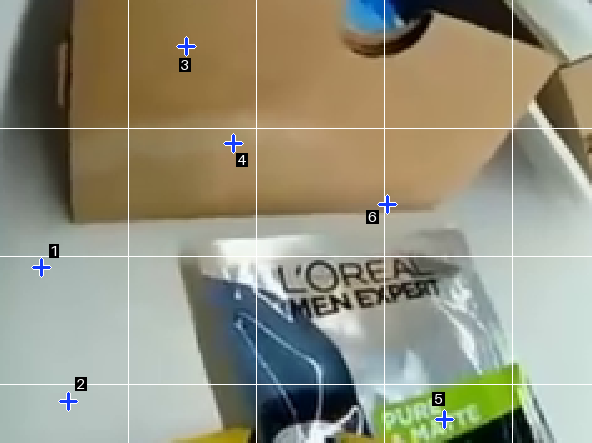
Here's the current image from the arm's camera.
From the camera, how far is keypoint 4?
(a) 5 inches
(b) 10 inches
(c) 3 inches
a
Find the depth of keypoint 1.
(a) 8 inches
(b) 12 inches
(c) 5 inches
c
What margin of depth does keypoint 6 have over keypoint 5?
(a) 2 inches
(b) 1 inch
a
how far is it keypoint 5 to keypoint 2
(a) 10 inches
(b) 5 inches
b
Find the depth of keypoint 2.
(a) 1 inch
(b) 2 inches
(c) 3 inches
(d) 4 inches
d
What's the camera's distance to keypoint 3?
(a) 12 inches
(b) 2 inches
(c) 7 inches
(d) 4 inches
d
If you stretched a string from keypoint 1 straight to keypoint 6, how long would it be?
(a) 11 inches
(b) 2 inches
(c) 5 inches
c
